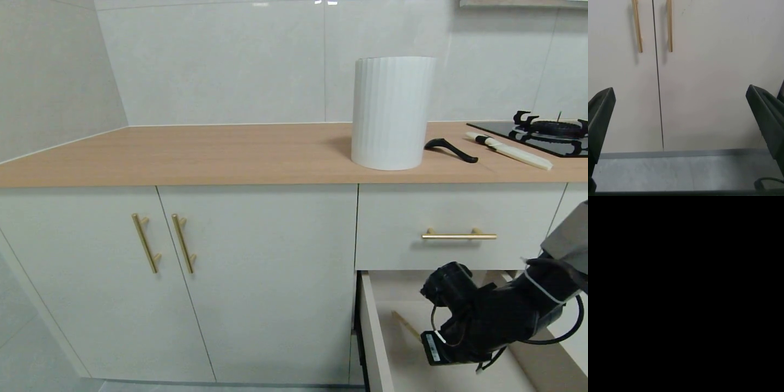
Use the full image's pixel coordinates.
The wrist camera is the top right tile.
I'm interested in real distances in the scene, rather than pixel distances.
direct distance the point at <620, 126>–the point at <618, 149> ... 137 millimeters
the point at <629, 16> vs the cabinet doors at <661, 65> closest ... the point at <629, 16>
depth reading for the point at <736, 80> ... 589 millimeters
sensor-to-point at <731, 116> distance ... 679 millimeters
